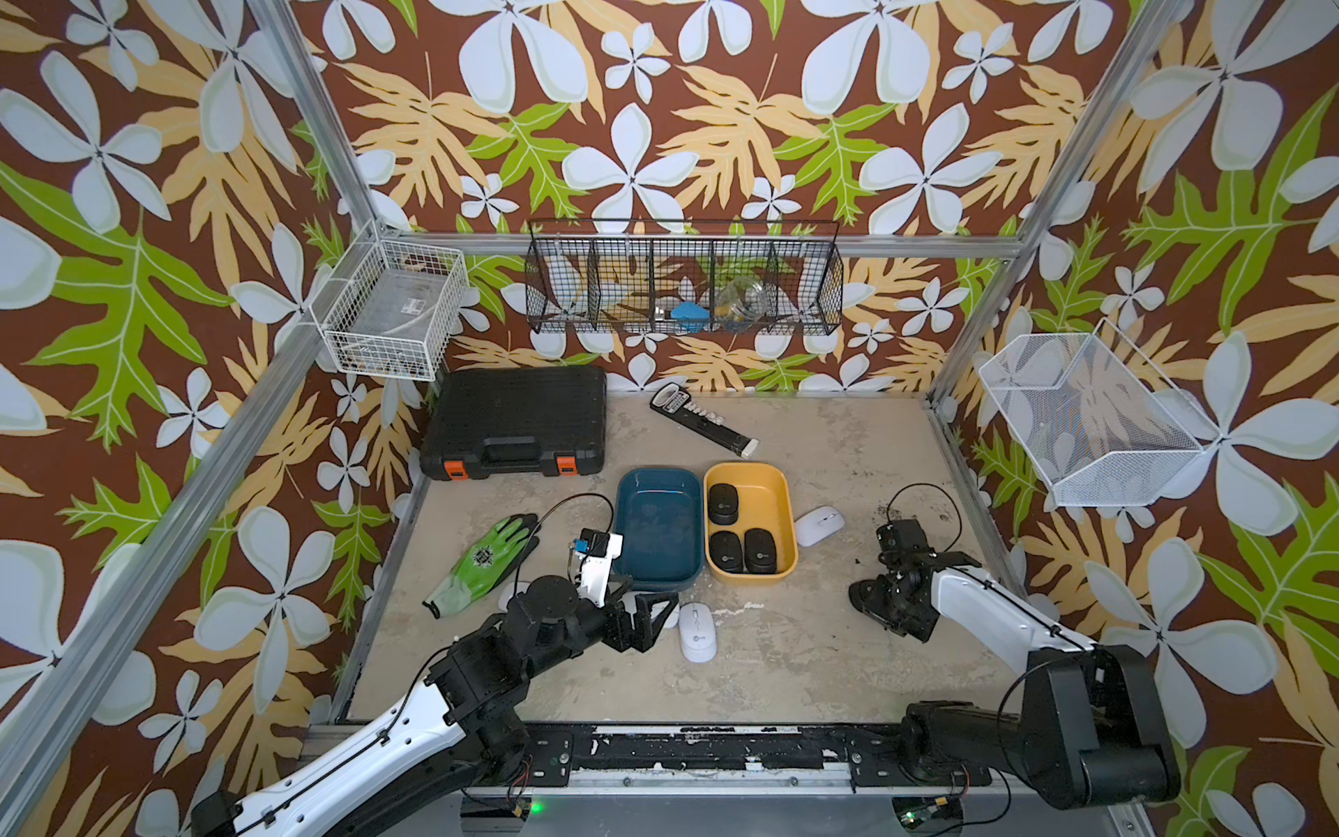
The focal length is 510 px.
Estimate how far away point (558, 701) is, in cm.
81.1
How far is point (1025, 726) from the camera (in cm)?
45.9
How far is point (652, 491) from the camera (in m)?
1.025
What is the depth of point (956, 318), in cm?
110.1
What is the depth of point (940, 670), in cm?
82.9
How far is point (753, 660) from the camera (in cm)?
84.9
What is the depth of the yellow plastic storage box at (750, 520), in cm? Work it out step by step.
Endpoints: (748, 460), (753, 580)
Real span ≈ 23.3 cm
Apparent span = sqrt((753 - 748)^2 + (580 - 460)^2) = 120 px
Distance = focal length * real span / apparent span = 510 * 23.3 / 120 = 99.0 cm
